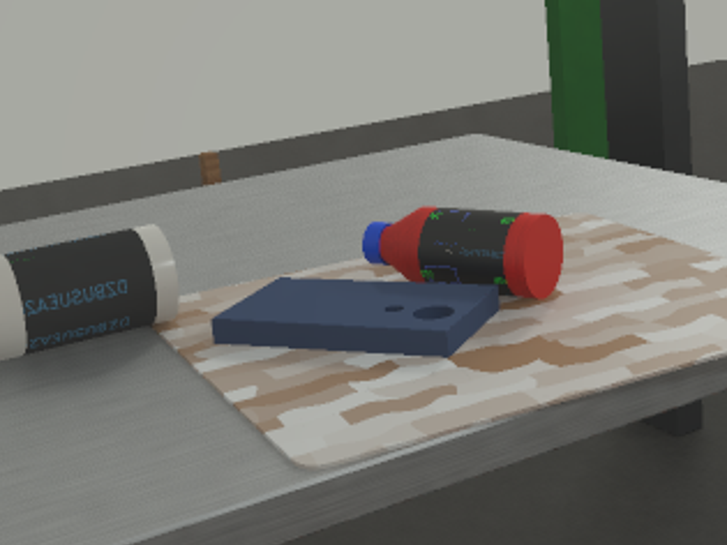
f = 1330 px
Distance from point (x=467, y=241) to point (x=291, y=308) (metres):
0.122 m
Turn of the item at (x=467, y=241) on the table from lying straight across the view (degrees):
35 degrees
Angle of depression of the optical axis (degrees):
16 degrees
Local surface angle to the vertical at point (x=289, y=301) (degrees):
90 degrees
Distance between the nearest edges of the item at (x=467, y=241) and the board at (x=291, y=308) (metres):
0.007 m
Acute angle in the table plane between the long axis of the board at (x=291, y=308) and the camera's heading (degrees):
63 degrees
